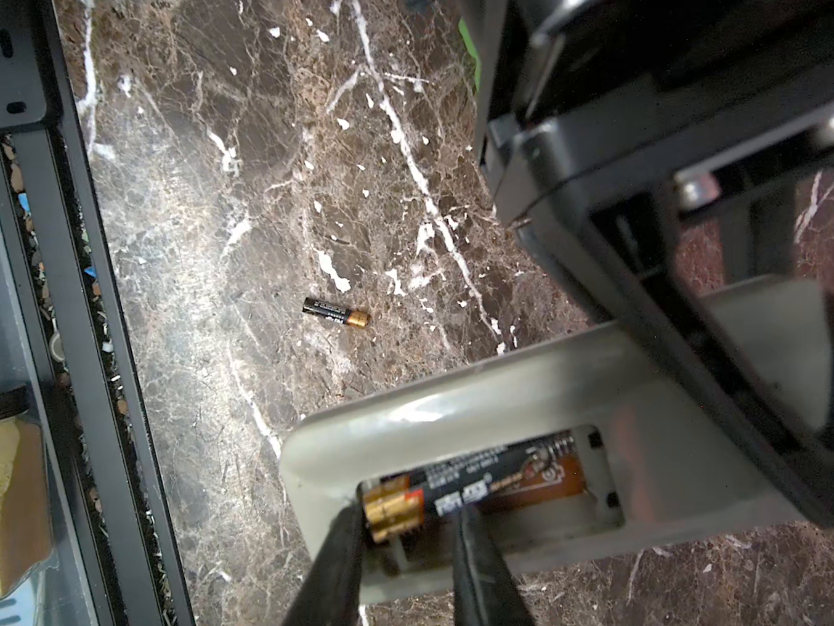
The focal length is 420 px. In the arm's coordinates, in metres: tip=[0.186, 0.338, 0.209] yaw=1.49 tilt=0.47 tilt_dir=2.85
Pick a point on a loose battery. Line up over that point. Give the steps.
Loose battery: at (336, 313)
Where the gripper would land: (399, 528)
Error right in the image ≈ -0.022 m
Error up in the image ≈ 0.036 m
Image right, in the arm's axes = (cos(yaw), sin(yaw)) = (cos(1.49), sin(1.49)) = (0.081, 0.997)
Image up, in the arm's axes = (-sin(yaw), cos(yaw)) = (-0.997, 0.081)
Move = error right * image right + error up * image up = -0.022 * (0.081, 0.997) + 0.036 * (-0.997, 0.081) = (-0.038, -0.019) m
Goal = tip + move = (0.186, 0.338) + (-0.038, -0.019) = (0.148, 0.319) m
Length of the move = sqrt((-0.038)^2 + (-0.019)^2) = 0.042 m
Lined up before moving (within 0.02 m)? 0.042 >= 0.02, so no
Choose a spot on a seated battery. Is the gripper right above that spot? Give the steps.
Seated battery: at (463, 486)
Where the gripper would land: (399, 528)
Error right in the image ≈ 0.014 m
Error up in the image ≈ 0.009 m
Image right, in the arm's axes = (cos(yaw), sin(yaw)) = (cos(1.49), sin(1.49)) = (0.081, 0.997)
Image up, in the arm's axes = (-sin(yaw), cos(yaw)) = (-0.997, 0.081)
Move = error right * image right + error up * image up = 0.014 * (0.081, 0.997) + 0.009 * (-0.997, 0.081) = (-0.008, 0.015) m
Goal = tip + move = (0.186, 0.338) + (-0.008, 0.015) = (0.178, 0.353) m
Length of the move = sqrt((-0.008)^2 + 0.015^2) = 0.017 m
Lined up (within 0.02 m)? 0.017 < 0.02, so yes
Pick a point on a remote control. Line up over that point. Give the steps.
Remote control: at (522, 397)
Where the gripper would land: (399, 528)
Error right in the image ≈ 0.027 m
Error up in the image ≈ 0.029 m
Image right, in the arm's axes = (cos(yaw), sin(yaw)) = (cos(1.49), sin(1.49)) = (0.081, 0.997)
Image up, in the arm's axes = (-sin(yaw), cos(yaw)) = (-0.997, 0.081)
Move = error right * image right + error up * image up = 0.027 * (0.081, 0.997) + 0.029 * (-0.997, 0.081) = (-0.027, 0.029) m
Goal = tip + move = (0.186, 0.338) + (-0.027, 0.029) = (0.159, 0.367) m
Length of the move = sqrt((-0.027)^2 + 0.029^2) = 0.040 m
Lined up before moving (within 0.02 m)? 0.040 >= 0.02, so no
